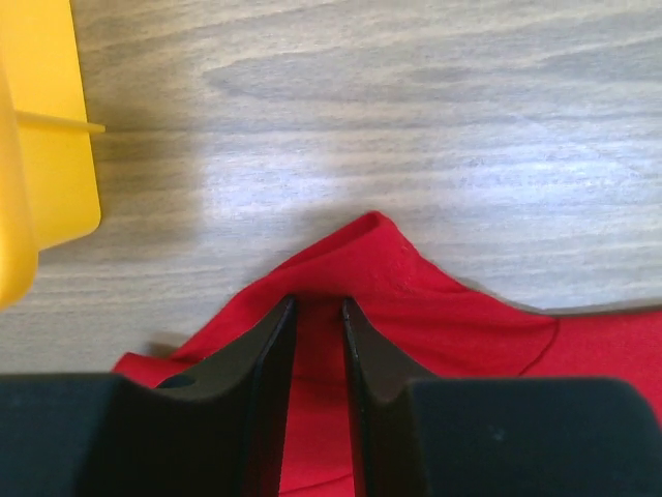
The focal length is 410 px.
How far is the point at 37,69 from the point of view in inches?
4.56

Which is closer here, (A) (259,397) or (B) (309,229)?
(A) (259,397)

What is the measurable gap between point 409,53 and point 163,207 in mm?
102

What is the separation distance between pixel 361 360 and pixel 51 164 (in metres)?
0.11

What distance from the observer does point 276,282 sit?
0.15 meters

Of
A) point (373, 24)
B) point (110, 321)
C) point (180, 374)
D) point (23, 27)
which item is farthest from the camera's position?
point (110, 321)

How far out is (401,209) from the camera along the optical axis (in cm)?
14.4

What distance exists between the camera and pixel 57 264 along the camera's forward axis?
0.518 ft

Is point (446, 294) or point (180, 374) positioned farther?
point (446, 294)

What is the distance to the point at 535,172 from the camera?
0.14 m

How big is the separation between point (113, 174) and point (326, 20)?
94mm

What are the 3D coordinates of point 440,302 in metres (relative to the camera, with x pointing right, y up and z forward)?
(0.038, -0.018, 0.146)

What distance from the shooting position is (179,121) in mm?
143

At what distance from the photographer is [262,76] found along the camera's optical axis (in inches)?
5.44

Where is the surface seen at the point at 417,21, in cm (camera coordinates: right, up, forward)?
(2.7, 7.6, 13.1)

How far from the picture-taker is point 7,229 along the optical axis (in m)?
0.09

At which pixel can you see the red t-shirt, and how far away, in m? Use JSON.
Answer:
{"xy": [434, 322], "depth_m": 0.149}

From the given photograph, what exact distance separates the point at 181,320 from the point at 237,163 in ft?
0.21
